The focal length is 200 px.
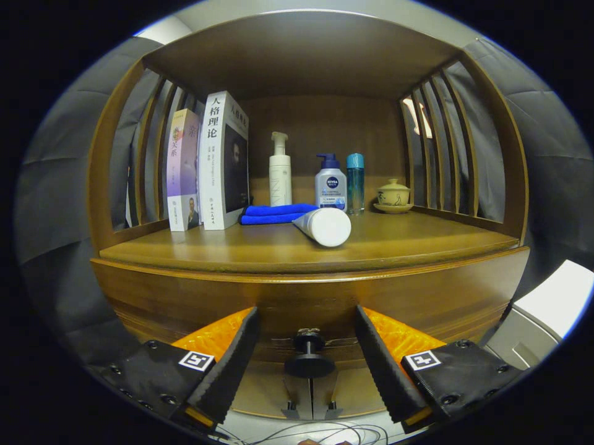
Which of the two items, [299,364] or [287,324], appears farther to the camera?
[287,324]

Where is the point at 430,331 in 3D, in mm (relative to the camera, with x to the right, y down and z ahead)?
(128, 121, 136)

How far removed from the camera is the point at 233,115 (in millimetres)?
321

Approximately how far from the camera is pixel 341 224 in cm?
19.2

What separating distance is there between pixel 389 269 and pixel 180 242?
0.240m

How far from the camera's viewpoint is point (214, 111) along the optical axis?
0.270 meters

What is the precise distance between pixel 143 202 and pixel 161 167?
0.293 ft

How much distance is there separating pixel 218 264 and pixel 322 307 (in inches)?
3.70

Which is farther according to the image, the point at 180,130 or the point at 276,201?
the point at 276,201

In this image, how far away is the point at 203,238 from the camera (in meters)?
0.252

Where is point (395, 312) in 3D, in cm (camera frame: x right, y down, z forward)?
(7.8, 8.3, 13.5)

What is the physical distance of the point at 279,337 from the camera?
141 mm

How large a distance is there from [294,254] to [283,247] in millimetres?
27

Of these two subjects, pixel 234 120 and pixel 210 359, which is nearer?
pixel 210 359

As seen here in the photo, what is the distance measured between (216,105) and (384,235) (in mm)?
348

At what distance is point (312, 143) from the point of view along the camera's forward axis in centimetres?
47.8

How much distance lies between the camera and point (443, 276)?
0.129 meters

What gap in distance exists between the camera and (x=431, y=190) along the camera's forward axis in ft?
1.222

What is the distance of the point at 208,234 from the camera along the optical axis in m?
0.276

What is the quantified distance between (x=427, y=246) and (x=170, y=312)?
0.263 meters

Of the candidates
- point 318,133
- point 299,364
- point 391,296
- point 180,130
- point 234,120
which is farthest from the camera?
point 318,133

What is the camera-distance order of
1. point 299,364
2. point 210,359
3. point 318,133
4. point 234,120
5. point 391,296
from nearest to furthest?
point 210,359
point 299,364
point 391,296
point 234,120
point 318,133

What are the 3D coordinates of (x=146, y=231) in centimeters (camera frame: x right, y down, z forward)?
(-25.8, 1.4, 27.6)
